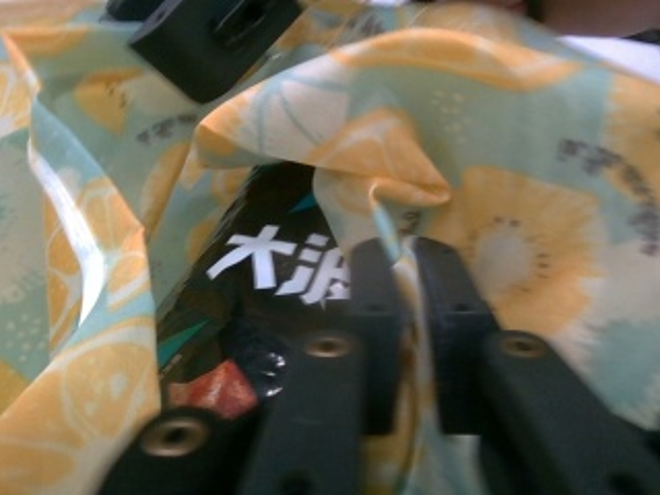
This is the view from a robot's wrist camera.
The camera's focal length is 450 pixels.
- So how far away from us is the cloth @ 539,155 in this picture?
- Close to 10.6 cm.
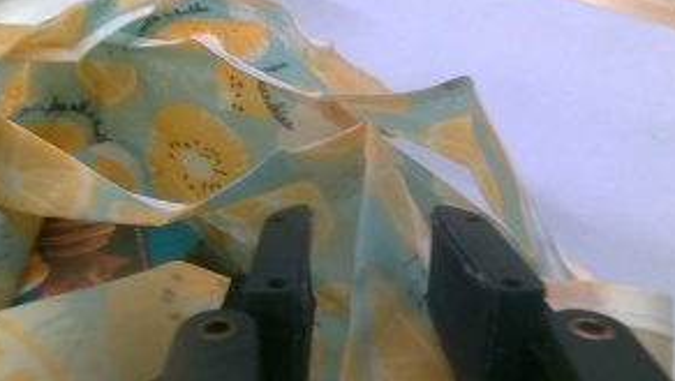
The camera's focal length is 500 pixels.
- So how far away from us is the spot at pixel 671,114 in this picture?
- Close to 25.2 cm.
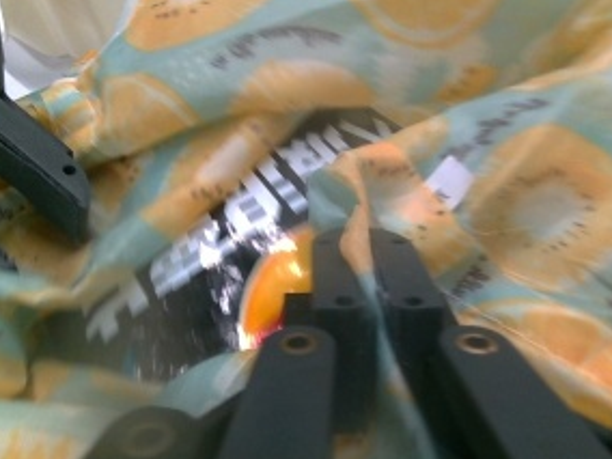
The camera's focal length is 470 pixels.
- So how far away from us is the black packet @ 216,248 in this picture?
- Close to 12.2 cm.
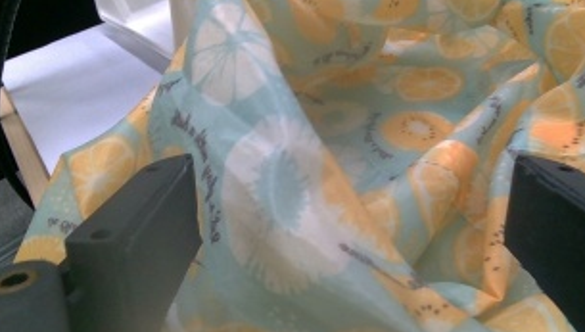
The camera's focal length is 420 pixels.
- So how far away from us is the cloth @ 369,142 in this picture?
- Close to 24.8 cm.
